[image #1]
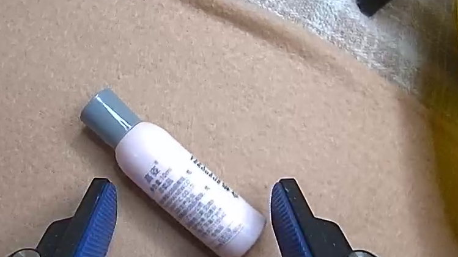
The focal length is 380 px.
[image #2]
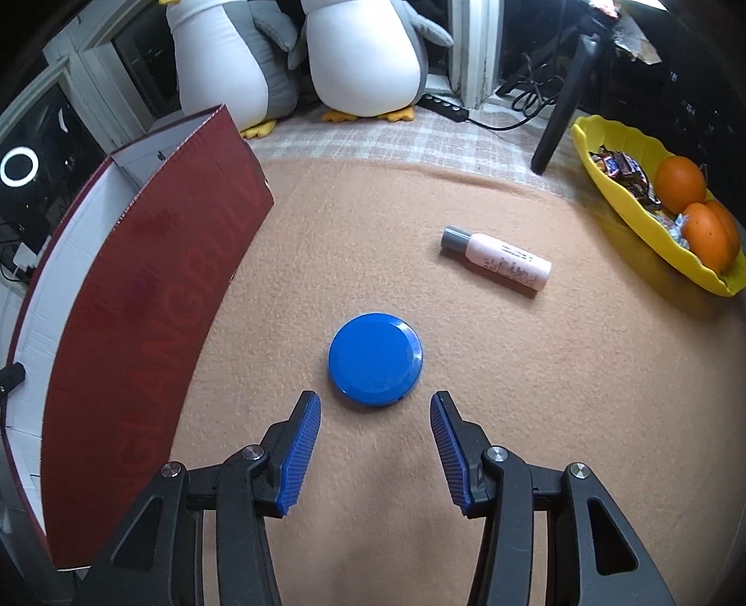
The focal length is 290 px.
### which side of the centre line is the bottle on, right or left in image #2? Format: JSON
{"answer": "right"}

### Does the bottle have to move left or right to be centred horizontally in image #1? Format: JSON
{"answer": "right"}

